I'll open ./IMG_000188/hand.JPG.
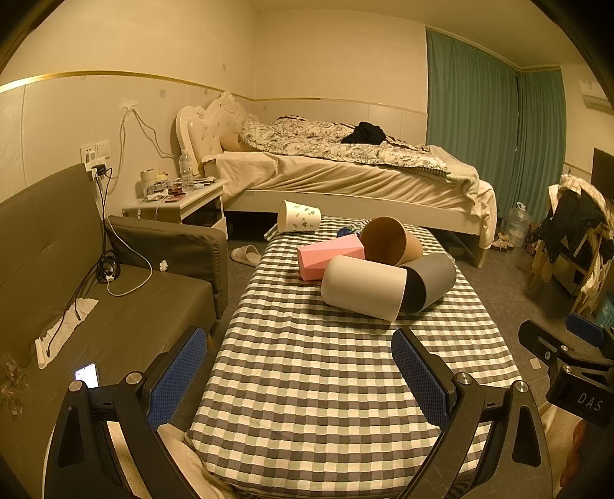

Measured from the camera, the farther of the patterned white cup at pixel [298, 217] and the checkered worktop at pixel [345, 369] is the patterned white cup.
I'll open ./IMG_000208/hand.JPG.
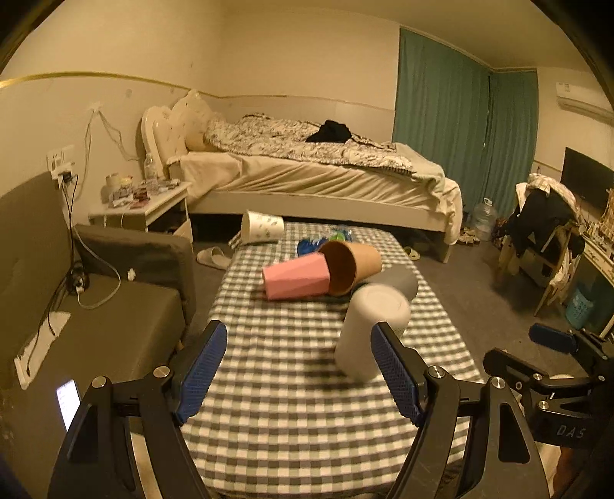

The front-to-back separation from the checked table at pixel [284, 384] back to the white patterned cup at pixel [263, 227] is 23.9 centimetres.
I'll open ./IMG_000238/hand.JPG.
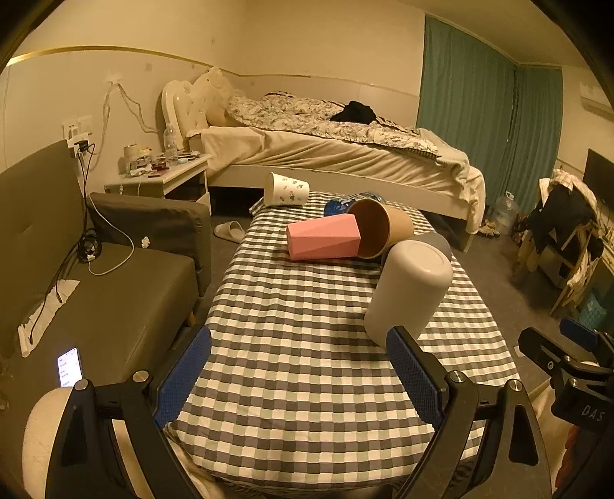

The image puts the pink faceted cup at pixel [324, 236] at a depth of 31.5 centimetres.
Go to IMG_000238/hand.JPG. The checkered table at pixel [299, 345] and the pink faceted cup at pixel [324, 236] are 15.1 centimetres apart.
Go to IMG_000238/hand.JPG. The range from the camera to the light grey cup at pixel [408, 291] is 18.8 centimetres.
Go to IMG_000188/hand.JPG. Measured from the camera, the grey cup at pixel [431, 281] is 27.4 centimetres away.
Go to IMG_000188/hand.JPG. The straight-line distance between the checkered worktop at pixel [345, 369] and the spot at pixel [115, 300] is 72.2 centimetres.
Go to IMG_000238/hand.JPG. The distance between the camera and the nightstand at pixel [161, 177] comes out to 81.1 centimetres.
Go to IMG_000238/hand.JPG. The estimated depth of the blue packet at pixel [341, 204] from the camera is 36.9 centimetres.
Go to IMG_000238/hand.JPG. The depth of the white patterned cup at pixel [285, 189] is 44.9 centimetres.
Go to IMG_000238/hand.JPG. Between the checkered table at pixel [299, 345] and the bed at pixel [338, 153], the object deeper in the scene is the bed.
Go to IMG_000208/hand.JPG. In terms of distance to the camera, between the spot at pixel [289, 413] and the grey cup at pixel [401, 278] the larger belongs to the grey cup at pixel [401, 278].
